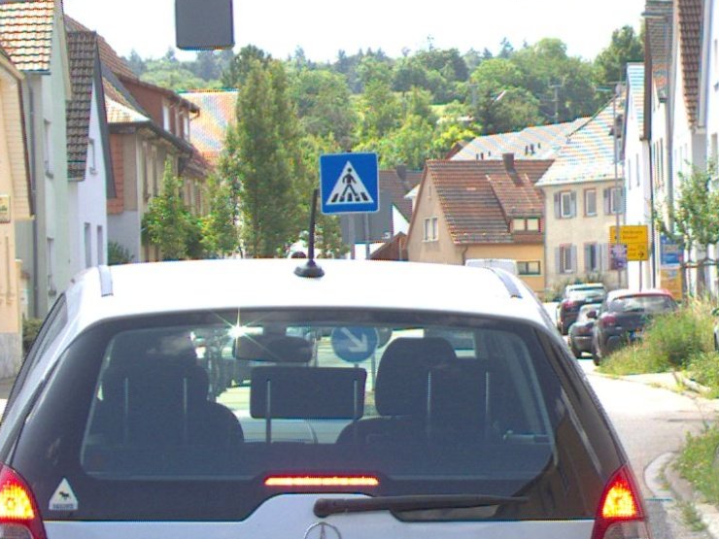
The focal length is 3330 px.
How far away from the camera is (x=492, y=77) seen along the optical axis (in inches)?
1622

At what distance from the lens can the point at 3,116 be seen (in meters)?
59.3

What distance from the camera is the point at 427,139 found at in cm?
4125

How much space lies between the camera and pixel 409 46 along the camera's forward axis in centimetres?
4103

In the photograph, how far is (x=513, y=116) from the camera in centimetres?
4120

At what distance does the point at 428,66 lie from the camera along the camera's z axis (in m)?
41.2

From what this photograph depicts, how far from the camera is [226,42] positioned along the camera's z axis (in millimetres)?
46991
